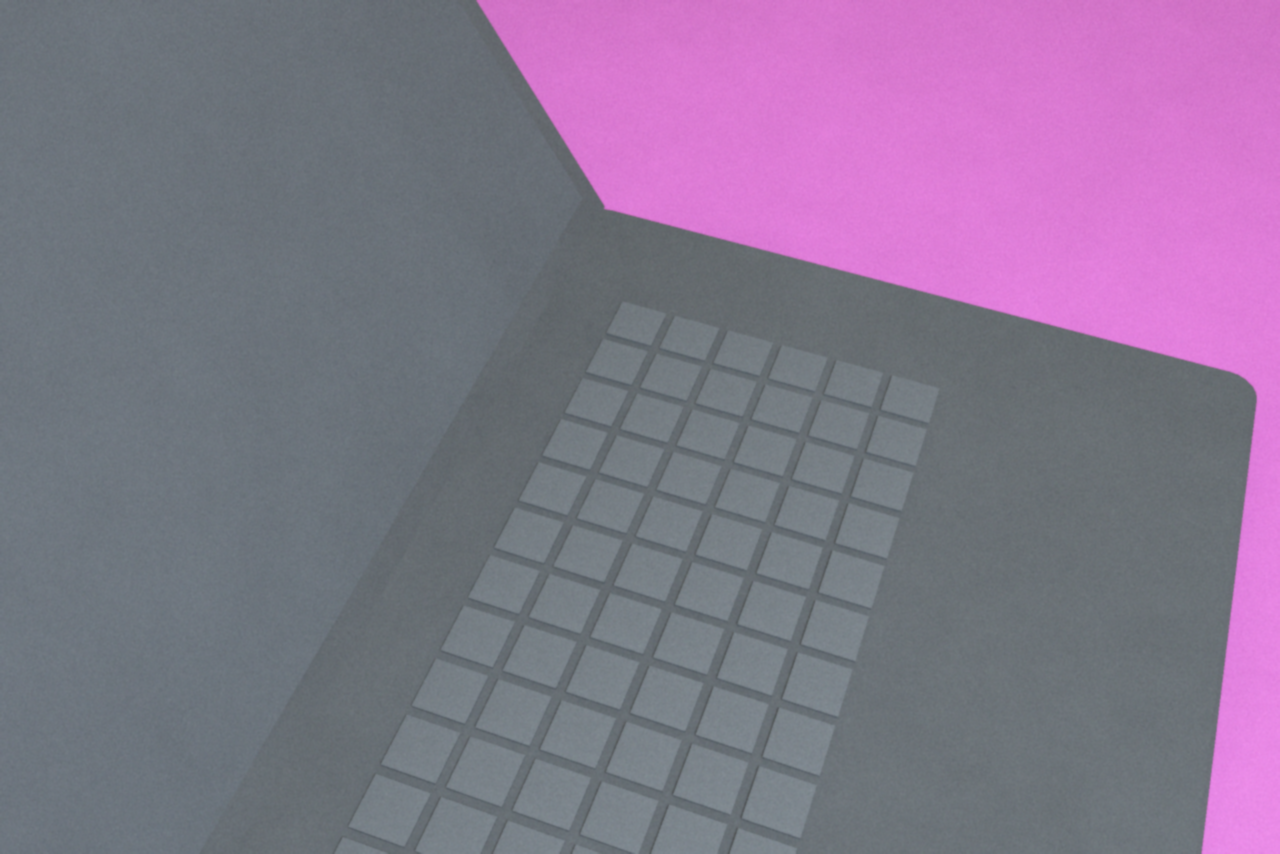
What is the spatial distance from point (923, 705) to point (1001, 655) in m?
0.03

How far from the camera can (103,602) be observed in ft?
1.19

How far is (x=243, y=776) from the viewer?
15.34 inches

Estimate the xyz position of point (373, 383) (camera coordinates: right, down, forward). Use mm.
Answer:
(-79, -13, 443)

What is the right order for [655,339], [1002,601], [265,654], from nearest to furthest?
1. [265,654]
2. [1002,601]
3. [655,339]

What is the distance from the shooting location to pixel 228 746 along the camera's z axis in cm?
38.7

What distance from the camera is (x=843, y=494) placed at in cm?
46.6

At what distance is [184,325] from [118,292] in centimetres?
2.1

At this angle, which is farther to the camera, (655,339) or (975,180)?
(975,180)

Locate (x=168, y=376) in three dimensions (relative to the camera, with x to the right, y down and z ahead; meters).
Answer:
(-0.120, -0.013, 0.384)

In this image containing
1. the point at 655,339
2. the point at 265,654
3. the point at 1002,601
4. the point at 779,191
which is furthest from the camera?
the point at 779,191

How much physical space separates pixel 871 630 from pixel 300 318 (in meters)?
0.18

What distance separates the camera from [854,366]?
1.639 ft

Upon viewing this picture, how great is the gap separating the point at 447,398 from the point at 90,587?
0.458ft

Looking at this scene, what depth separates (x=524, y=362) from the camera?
0.50 m

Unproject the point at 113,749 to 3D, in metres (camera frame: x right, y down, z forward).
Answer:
(-0.126, 0.077, 0.359)

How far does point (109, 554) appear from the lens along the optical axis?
364mm

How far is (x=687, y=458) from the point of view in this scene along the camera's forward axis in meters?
0.47

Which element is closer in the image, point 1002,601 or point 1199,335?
point 1002,601

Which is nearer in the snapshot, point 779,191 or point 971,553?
point 971,553

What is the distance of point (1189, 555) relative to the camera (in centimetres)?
45.4

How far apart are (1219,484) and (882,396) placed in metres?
0.11

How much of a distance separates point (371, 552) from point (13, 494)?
0.374 ft
